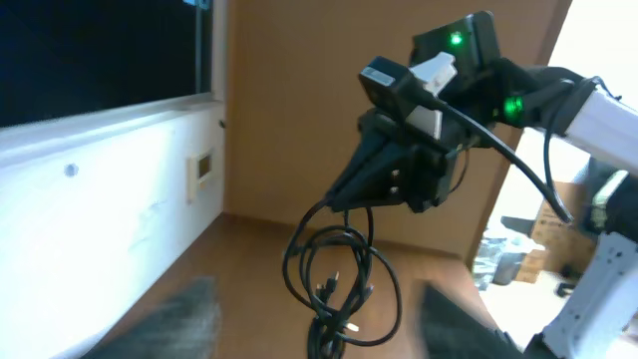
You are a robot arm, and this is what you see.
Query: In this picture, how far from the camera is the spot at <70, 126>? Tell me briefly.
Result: The depth of the spot at <70, 126> is 49.0 cm.
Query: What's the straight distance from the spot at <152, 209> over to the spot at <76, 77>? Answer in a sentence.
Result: The 3D distance between the spot at <152, 209> and the spot at <76, 77> comes to 29.8 cm.
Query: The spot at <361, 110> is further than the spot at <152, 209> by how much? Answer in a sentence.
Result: The additional distance from the camera to the spot at <361, 110>, beyond the spot at <152, 209>, is 25.8 cm.
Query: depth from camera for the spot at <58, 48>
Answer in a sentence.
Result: Measured from the camera, the spot at <58, 48> is 46.8 cm away.
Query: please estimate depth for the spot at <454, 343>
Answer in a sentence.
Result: Measured from the camera, the spot at <454, 343> is 8.2 cm away.
